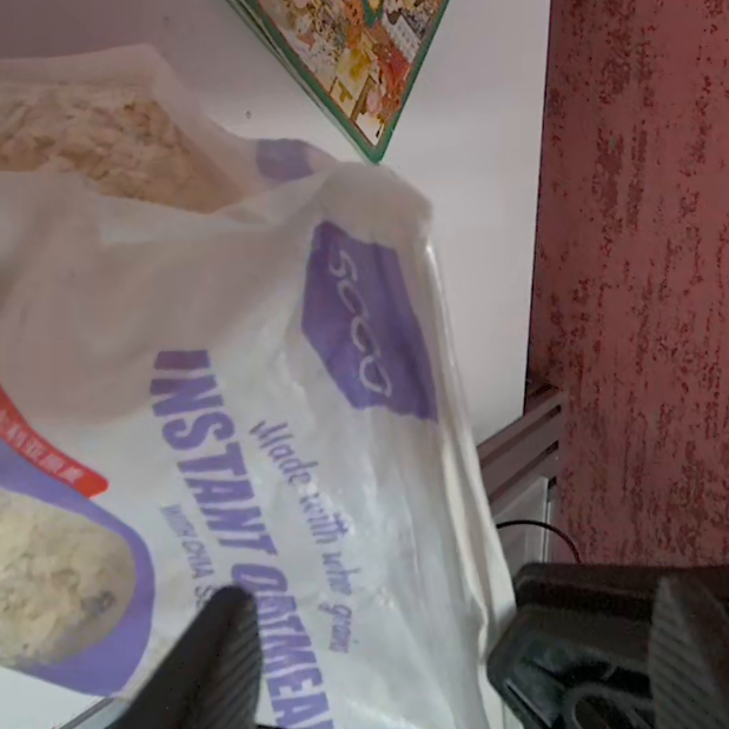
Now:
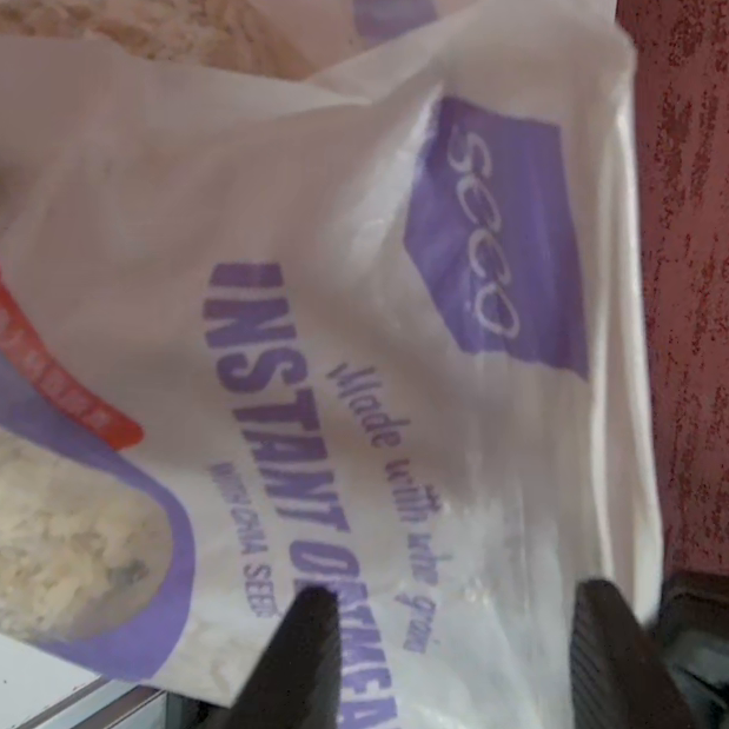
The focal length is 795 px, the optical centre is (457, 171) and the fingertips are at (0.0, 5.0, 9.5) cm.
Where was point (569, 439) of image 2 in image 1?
[436, 472]
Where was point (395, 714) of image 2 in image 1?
[326, 707]
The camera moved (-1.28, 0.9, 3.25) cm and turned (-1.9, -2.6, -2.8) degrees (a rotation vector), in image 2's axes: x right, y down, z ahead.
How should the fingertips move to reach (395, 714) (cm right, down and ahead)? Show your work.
Same point in image 1: (326, 707)
Lens distortion: small
Without the rotation = (326, 707) rotated by (1.9, 2.6, 2.8) degrees = (341, 660)
Disparity in x = 341 − 395 = -54 px
Pixels from centre = 341 − 457 = -116 px
Depth = (focal length × move right − pixels from centre × move ahead) / disparity = (795 × (-1.28) − (-116) × 3.25) / (-54) = (-1017.6 − (-377)) / (-54) = -640.6 / (-54) = 11.9 cm
Right of the camera ≈ -0.9 cm
Down from the camera ≈ 7.6 cm
From the fingertips = (right, down, depth) − fingertips = (-0.9, 7.6, 11.9) − (0.0, 5.0, 9.5) = (-0.9, 2.6, 2.4) cm
Between the fingers? no
